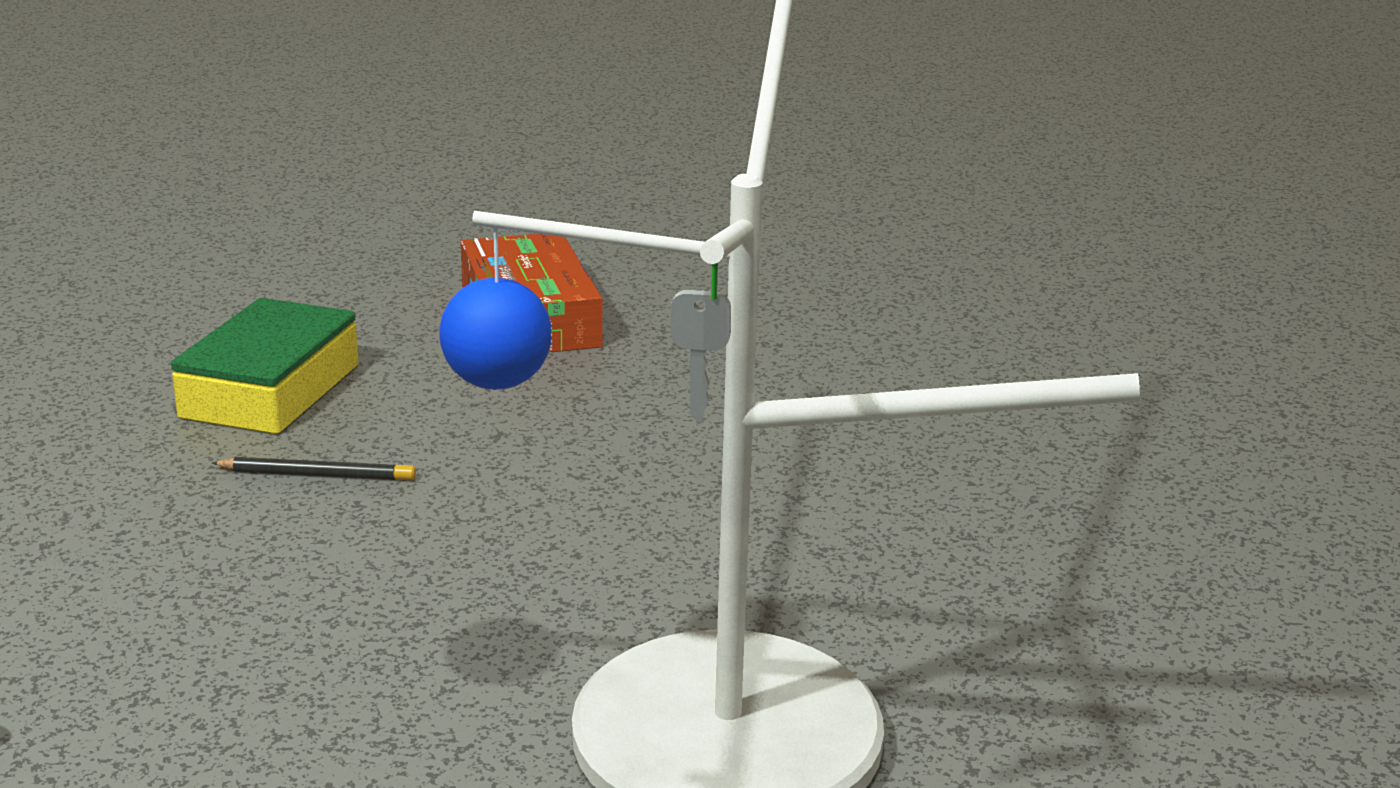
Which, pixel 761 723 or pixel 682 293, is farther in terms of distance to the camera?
pixel 761 723

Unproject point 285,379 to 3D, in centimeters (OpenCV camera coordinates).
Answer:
(-23.1, -0.8, 97.2)

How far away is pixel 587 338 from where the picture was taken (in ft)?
3.56

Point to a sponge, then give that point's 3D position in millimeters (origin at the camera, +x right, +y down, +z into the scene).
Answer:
[265,365], at (-242, -16, 972)

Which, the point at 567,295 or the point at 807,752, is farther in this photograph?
the point at 567,295

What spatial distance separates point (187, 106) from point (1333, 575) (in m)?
1.08

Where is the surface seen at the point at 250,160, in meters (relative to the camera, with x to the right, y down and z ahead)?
(-0.363, -0.188, 1.406)

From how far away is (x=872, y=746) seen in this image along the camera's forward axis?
70.9 cm

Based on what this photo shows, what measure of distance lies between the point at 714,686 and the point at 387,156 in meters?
0.80

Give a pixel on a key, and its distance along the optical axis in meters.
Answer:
(699, 337), 0.561 meters

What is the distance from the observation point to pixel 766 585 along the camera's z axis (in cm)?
84.3

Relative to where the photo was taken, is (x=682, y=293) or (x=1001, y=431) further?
(x=1001, y=431)

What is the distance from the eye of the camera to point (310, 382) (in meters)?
1.00

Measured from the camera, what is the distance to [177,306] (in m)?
1.14

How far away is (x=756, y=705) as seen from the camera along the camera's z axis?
0.73m

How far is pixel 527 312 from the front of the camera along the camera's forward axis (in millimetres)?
652

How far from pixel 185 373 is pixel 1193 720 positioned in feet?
1.87

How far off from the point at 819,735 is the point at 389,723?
0.18 m

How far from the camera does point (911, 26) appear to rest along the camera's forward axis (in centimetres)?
185.8
